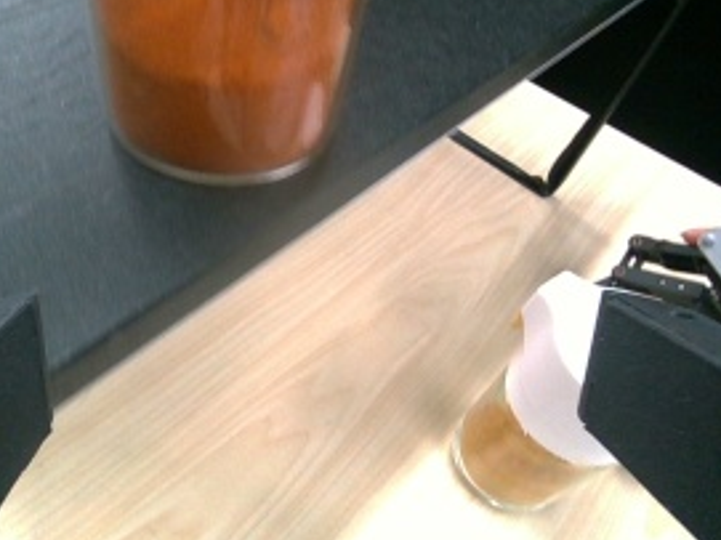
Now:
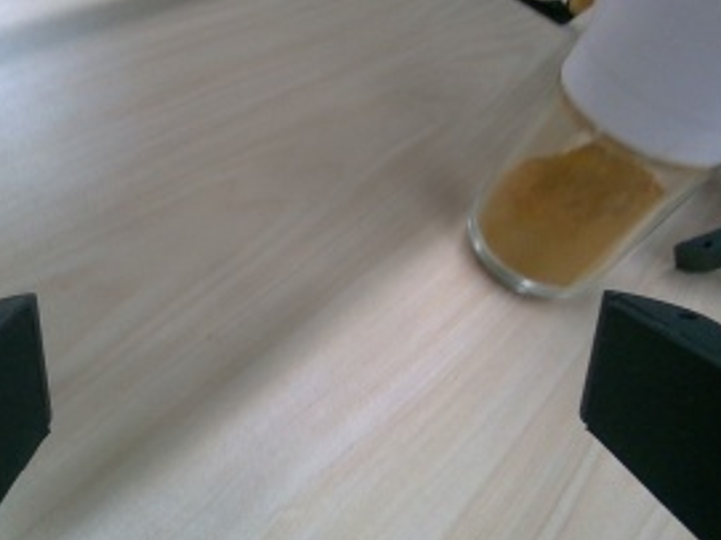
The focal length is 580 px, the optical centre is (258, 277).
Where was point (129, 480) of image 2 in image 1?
out of view
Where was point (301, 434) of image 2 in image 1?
out of view
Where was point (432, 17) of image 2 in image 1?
[429, 209]
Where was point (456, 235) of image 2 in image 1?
[444, 449]
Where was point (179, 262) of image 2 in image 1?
[233, 500]
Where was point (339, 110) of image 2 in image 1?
[350, 329]
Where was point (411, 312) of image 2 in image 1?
[409, 528]
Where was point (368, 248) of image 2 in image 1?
[375, 470]
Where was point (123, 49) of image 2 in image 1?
hidden
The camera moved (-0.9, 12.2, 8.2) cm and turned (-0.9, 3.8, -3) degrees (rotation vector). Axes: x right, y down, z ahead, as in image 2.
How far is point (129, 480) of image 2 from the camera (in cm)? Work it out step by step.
Match in image 1: out of view, so can't triangulate
Estimated depth: about 18.3 cm
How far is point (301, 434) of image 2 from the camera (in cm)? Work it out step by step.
Match in image 1: out of view, so can't triangulate
Estimated depth: about 20.3 cm
